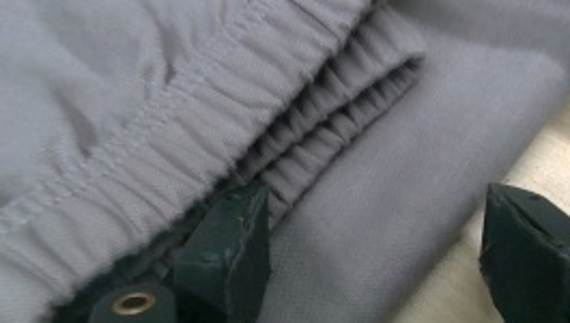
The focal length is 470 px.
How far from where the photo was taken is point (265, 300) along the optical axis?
0.317 feet

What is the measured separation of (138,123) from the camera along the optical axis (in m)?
0.106

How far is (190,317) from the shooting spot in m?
0.067

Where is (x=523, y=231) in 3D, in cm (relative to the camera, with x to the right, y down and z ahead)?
(3.9, 1.1, 7.2)

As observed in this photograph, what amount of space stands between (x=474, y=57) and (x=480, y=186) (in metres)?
0.036

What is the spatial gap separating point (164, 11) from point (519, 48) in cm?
9.1

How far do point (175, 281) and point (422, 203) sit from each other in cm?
6.2

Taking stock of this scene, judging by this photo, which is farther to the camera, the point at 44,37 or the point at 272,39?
the point at 44,37

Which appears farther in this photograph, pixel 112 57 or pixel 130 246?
pixel 112 57

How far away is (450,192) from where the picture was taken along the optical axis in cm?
10.6

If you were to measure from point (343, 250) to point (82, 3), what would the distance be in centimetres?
9.5

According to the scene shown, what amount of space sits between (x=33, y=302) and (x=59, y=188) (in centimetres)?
2.7

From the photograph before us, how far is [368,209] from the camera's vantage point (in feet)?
0.354

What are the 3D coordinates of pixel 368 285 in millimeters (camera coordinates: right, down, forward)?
(19, 27, 100)

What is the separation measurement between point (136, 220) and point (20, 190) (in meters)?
0.028

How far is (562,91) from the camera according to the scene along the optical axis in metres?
0.111

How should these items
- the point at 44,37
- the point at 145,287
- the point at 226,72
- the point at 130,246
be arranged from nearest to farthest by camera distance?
the point at 145,287 < the point at 130,246 < the point at 226,72 < the point at 44,37

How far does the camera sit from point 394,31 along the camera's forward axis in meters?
0.114

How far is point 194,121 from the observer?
103 millimetres

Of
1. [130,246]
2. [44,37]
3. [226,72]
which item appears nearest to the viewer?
[130,246]

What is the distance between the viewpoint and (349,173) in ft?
0.371

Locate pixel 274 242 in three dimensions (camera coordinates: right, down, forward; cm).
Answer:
(-0.2, 1.9, 10.7)
